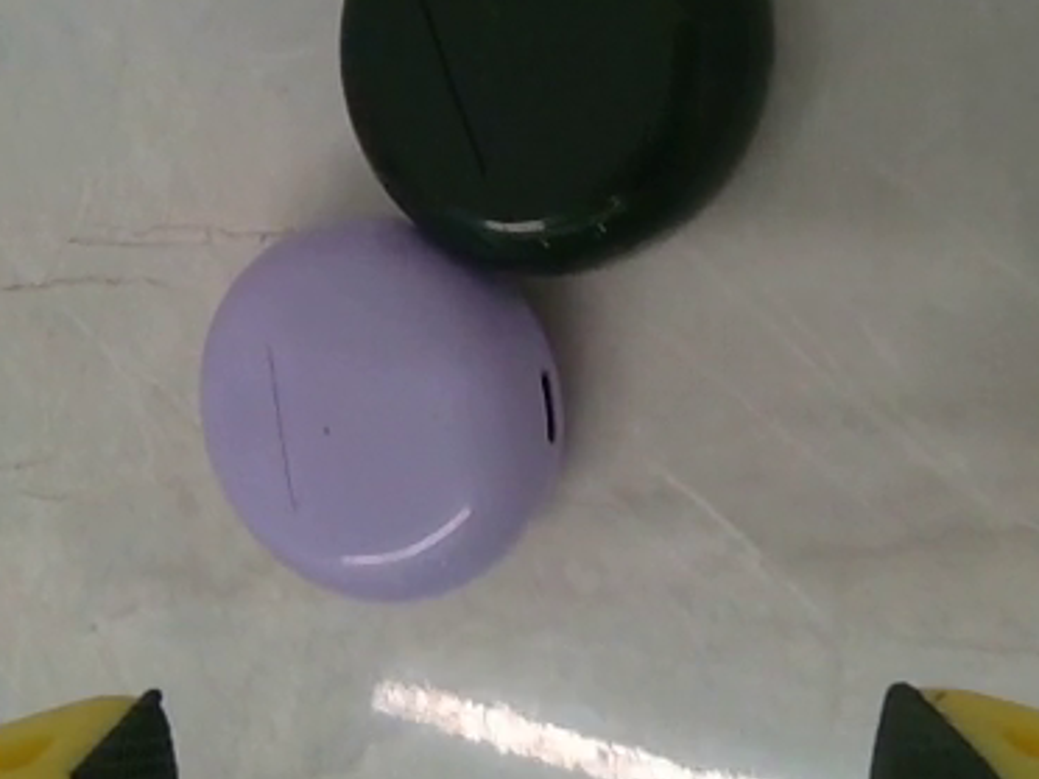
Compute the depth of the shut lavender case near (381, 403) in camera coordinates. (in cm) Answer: 12.9 cm
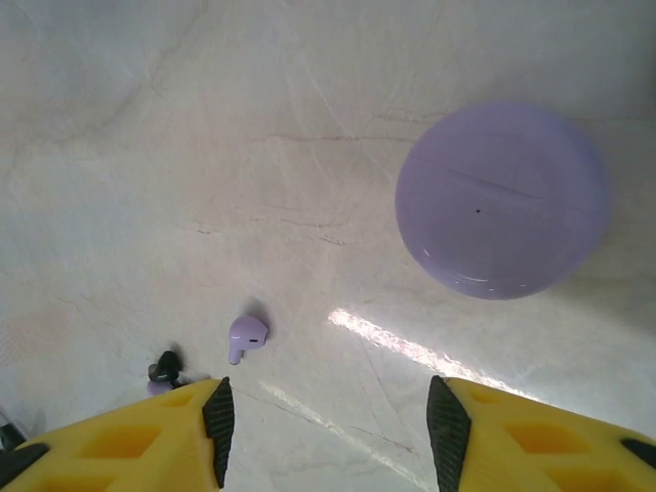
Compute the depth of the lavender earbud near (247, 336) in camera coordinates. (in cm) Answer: 17.4 cm
